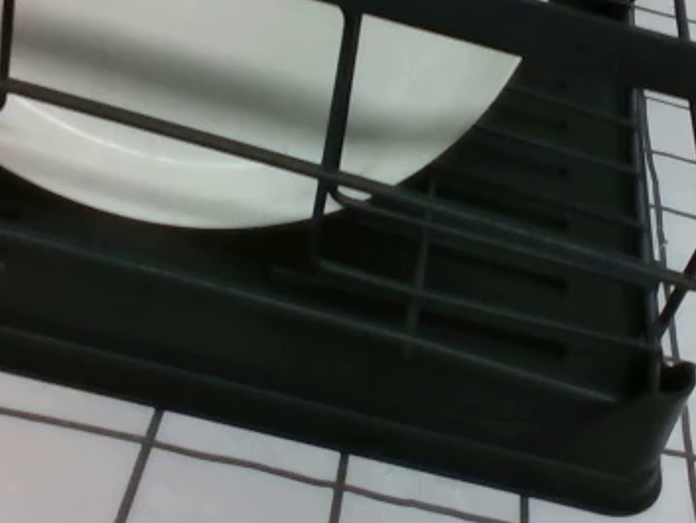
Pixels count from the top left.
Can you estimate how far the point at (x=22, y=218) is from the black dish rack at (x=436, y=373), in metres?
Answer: 0.128
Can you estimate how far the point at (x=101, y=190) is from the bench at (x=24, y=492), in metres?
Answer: 0.094
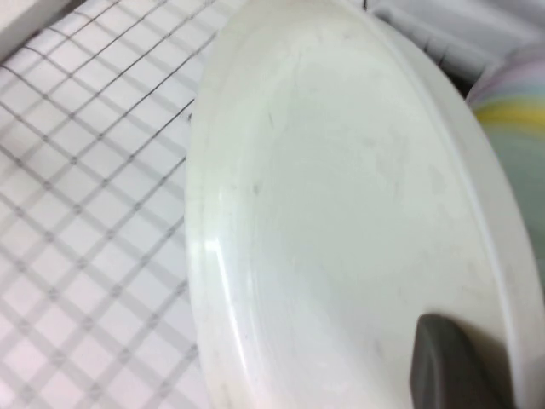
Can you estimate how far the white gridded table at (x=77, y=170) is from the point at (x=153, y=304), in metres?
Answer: 0.190
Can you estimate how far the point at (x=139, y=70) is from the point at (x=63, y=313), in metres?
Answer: 0.312
